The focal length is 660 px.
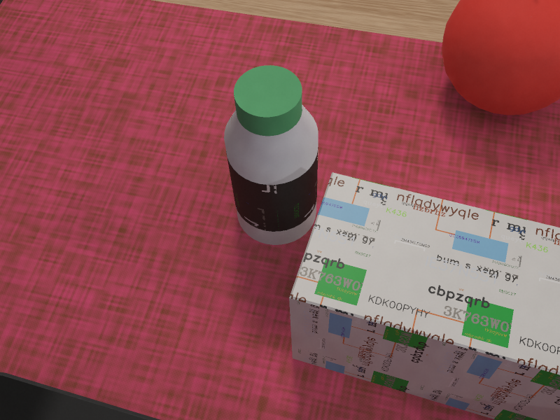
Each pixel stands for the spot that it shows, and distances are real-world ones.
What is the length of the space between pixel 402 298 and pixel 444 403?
3.18 inches

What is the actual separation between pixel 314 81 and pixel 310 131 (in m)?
0.127

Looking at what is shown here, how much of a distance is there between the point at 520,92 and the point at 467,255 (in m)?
0.132

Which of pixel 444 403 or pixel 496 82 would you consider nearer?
pixel 444 403

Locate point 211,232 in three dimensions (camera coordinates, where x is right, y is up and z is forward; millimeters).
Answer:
(-38, -13, 367)

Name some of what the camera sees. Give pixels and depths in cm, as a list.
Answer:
- bottle (272, 156): 29.8 cm

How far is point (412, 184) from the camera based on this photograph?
38.0 cm

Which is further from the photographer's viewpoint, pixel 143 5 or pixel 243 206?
pixel 143 5

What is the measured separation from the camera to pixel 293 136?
0.297 metres

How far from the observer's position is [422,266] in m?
0.269

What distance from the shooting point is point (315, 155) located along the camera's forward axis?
316 mm

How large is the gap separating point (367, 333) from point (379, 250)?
1.35 inches

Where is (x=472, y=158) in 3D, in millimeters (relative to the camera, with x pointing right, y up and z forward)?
(113, 30, 388)

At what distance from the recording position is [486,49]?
35.3 cm

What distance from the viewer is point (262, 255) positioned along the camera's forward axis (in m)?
0.359

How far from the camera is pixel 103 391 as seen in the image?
323 millimetres

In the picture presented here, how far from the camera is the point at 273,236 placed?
13.93 inches

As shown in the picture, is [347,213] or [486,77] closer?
[347,213]
